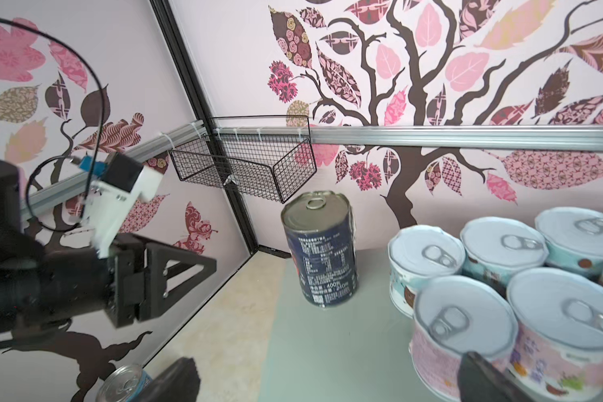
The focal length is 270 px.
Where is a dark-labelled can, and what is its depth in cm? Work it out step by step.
Pixel: (317, 220)
Endpoints: (310, 192), (338, 303)
Span in the image = √((338 - 310)² + (303 - 192)²) = 114 px
Physical span ≈ 12.3 cm
Depth = focal length · physical span / span in the image = 270 · 12.3 / 114 = 29.1 cm
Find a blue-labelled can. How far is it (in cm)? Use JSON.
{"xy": [127, 380], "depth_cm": 55.3}
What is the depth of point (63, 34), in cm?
53.5
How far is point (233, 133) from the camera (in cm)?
77.9
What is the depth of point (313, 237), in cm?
26.3
